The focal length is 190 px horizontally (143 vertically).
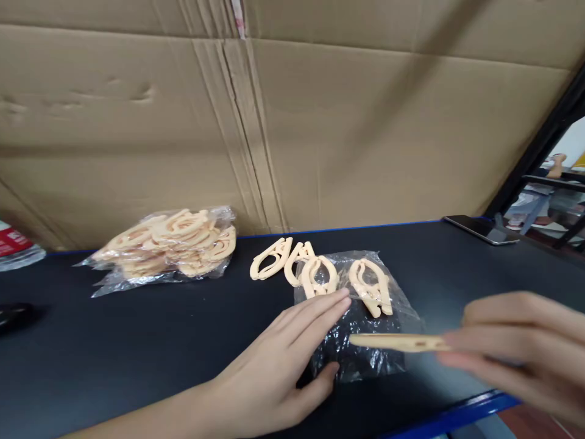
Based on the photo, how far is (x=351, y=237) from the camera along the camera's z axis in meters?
0.646

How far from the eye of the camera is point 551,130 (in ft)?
1.001

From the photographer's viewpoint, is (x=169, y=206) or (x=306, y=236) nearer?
(x=169, y=206)

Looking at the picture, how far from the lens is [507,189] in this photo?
415 mm

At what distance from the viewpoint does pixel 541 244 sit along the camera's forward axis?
13.33 inches

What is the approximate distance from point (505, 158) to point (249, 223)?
25.92 inches

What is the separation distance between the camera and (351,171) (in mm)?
395

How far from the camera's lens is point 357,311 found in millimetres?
255

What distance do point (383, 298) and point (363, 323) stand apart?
5.0 cm

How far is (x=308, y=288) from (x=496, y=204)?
2.038ft

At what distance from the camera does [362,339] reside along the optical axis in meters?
0.166

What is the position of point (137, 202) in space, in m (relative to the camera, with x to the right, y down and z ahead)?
(-0.287, -0.044, 0.450)

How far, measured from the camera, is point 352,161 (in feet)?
1.248

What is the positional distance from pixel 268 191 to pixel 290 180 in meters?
0.058

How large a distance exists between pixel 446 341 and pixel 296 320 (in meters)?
0.134

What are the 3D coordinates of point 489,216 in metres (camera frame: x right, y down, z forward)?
(0.596, -0.014, 0.475)

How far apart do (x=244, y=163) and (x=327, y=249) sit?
43.7 cm

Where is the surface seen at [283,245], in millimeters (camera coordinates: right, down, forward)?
(-14, 69, 414)

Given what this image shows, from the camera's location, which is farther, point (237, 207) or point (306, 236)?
point (306, 236)

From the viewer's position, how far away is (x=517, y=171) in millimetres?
382
